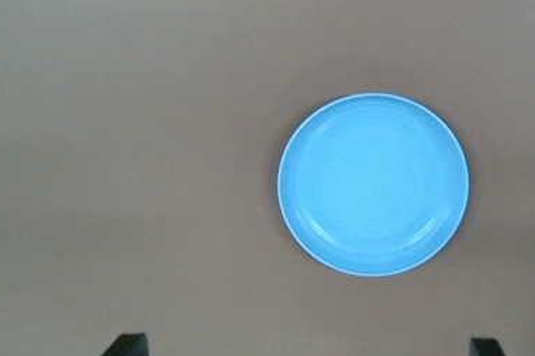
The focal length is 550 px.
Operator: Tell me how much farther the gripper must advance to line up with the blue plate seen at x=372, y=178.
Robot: Roughly 419 mm.
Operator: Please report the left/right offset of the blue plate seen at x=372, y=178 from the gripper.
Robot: 39 mm to the right, approximately.
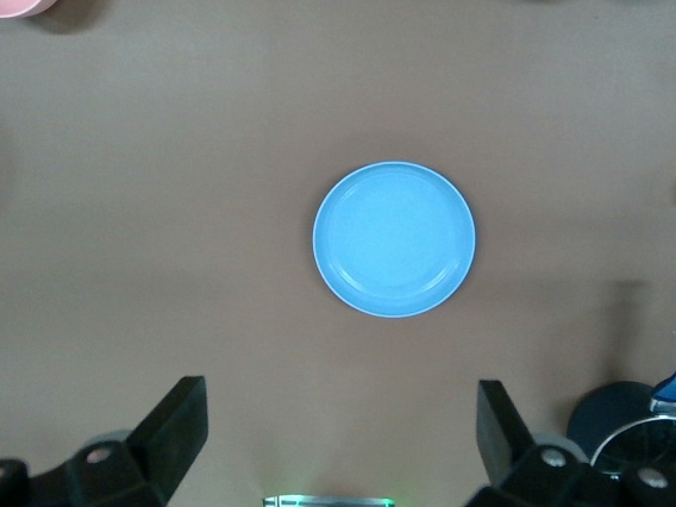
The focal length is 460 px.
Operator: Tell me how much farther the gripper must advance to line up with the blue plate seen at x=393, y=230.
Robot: Roughly 417 mm.
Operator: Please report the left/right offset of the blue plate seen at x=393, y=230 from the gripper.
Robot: 36 mm to the right, approximately.
